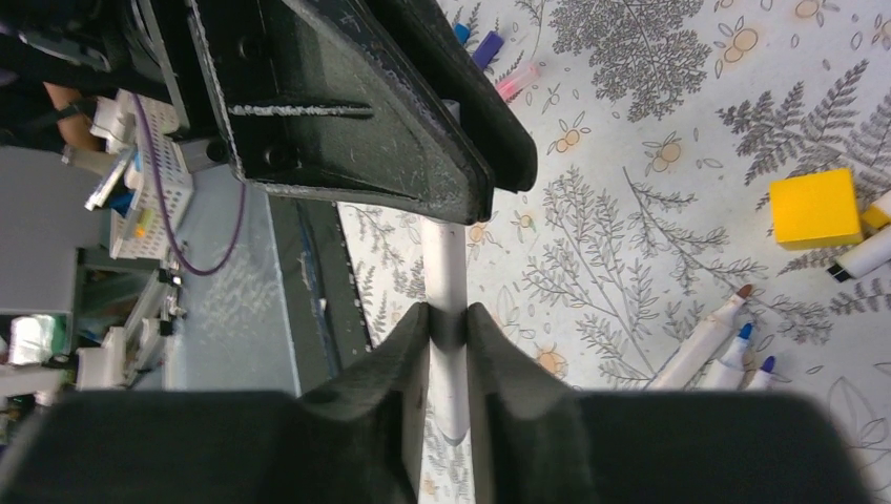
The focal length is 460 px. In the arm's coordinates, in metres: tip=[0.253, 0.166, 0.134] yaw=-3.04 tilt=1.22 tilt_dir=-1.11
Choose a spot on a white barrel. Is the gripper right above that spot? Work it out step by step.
White barrel: pixel (446, 257)
Going straight down, the gripper lands at: (621, 325)
Gap right in the picture ≈ 0.014 m, after correcting for the viewing angle (in raw pixels, the point is left of the landing spot)
Gap up in the picture ≈ 0.015 m
Picture right, in the arm's axes = (cos(yaw), sin(yaw)) = (cos(-3.04), sin(-3.04)) = (-0.995, -0.101)
Picture up, in the arm's axes = (-sin(yaw), cos(yaw)) = (0.101, -0.995)
Move = gap right × picture right + gap up × picture up = 0.014 × (-0.995, -0.101) + 0.015 × (0.101, -0.995) = (-0.012, -0.016) m
Goal = tip + move = (0.253, 0.166) + (-0.012, -0.016) = (0.241, 0.150) m
Distance to move = √((-0.012)² + (-0.016)²) = 0.02000 m
Lined up (within 0.02 m)? 0.02000 ≥ 0.02, so no
